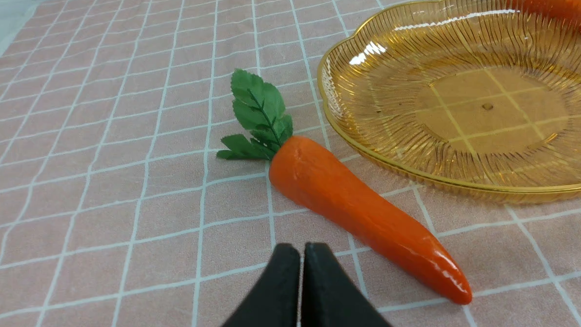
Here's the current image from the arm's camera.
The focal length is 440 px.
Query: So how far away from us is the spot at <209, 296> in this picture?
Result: 10 in.
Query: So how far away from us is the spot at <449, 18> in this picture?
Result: 15 in.
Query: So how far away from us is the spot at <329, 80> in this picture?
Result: 14 in.
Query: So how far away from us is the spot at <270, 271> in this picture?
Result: 4 in.
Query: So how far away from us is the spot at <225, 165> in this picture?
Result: 13 in.
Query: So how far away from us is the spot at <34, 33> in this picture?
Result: 24 in.
